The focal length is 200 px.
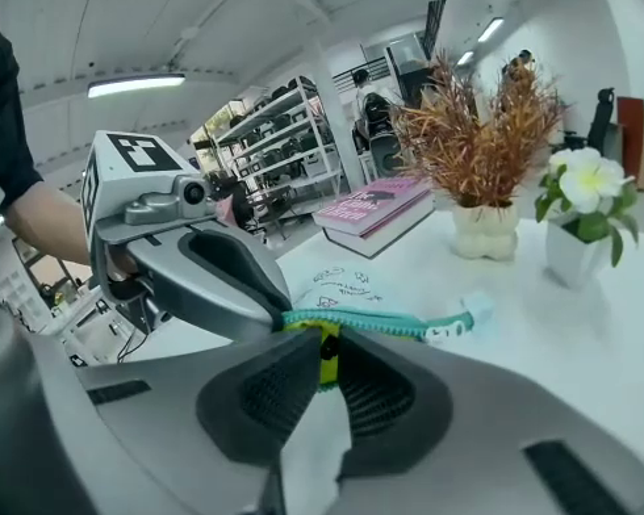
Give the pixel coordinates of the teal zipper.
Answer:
[387, 325]

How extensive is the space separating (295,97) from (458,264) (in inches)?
116.77

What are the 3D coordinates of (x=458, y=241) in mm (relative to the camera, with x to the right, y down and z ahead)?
(201, -20, 258)

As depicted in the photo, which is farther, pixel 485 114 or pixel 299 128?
pixel 299 128

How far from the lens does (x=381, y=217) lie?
341 mm

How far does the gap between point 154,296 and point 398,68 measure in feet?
17.502

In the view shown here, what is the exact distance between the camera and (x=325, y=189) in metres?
3.154

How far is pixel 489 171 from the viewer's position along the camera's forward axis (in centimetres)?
16.0

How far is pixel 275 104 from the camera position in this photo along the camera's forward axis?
2.263 meters

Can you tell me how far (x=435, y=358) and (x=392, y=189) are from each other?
0.384 m

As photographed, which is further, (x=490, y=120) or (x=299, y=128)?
(x=299, y=128)

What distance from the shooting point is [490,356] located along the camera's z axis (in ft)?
0.462

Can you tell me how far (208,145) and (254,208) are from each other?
2.151 meters

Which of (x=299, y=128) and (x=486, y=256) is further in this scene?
(x=299, y=128)

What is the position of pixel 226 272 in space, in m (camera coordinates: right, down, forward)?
(-0.071, 0.012, 0.143)

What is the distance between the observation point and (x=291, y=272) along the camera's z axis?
40.6 centimetres

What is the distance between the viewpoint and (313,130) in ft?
7.588

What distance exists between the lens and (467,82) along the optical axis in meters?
0.126
